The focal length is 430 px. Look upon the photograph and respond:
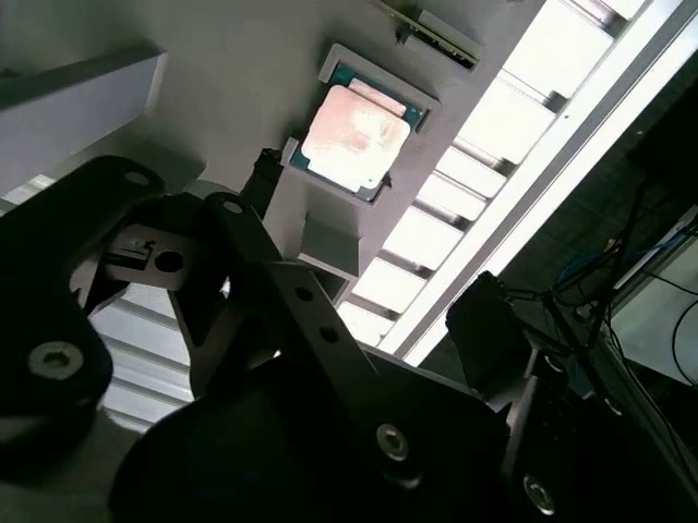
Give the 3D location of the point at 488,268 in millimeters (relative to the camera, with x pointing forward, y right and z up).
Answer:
(272, 89, -6)

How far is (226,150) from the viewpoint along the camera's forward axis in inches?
8.94

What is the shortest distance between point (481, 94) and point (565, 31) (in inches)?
1.82

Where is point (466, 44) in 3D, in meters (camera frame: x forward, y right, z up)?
(0.178, 0.049, 0.089)

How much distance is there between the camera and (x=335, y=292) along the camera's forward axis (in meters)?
0.233

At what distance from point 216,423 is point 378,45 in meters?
0.186

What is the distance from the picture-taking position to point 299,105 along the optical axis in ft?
0.701

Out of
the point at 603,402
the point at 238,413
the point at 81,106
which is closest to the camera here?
the point at 238,413

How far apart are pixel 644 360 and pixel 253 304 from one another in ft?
5.014

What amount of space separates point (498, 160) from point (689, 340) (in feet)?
4.518

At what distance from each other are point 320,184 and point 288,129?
3.2 centimetres

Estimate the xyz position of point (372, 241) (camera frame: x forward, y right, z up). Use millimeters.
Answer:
(256, 15, 11)

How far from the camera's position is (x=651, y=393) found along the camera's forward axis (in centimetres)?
147.5

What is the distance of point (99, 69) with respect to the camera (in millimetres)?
159

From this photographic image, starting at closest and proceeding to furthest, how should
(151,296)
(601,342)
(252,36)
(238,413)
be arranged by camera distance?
(238,413) < (252,36) < (151,296) < (601,342)

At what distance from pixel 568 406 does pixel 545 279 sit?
1314 mm

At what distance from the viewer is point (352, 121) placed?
0.664ft

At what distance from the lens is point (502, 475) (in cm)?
6.8

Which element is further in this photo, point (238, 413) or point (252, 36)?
point (252, 36)

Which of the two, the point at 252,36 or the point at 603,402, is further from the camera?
the point at 252,36

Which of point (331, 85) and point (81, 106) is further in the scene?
point (331, 85)

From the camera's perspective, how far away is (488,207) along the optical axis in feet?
0.822

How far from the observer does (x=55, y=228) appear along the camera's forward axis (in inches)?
2.96
